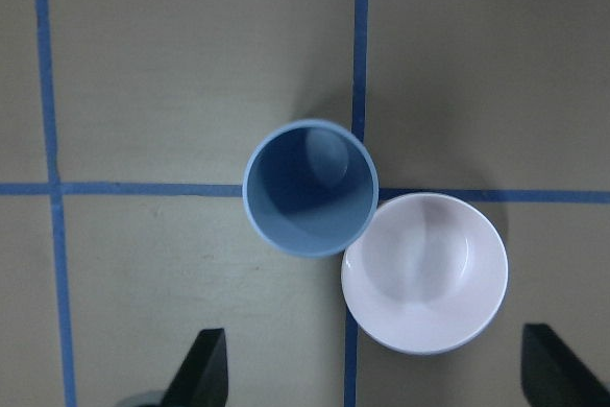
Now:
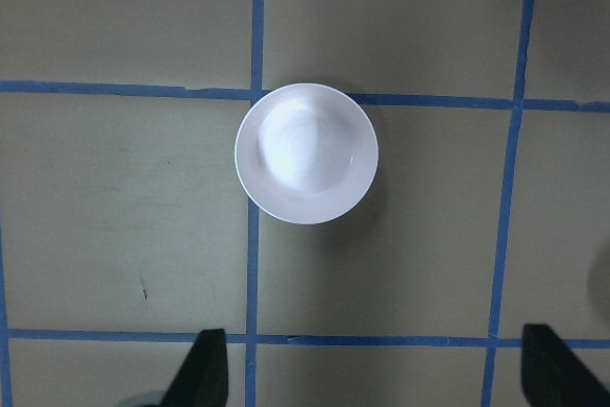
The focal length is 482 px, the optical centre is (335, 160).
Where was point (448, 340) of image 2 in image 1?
out of view
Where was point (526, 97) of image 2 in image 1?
out of view
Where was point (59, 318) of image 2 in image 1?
out of view
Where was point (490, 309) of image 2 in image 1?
out of view
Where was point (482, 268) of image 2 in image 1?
out of view
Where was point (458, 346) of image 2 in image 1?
out of view
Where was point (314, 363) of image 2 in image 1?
out of view
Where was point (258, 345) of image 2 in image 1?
out of view
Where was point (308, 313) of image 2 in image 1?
out of view
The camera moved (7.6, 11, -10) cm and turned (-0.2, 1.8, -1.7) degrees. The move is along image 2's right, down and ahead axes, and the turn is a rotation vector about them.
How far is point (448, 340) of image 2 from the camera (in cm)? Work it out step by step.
Match in image 1: out of view, so can't triangulate
Estimated depth: about 48.5 cm
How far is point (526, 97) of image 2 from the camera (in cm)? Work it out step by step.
Match in image 1: out of view, so can't triangulate
Estimated depth: about 44.8 cm
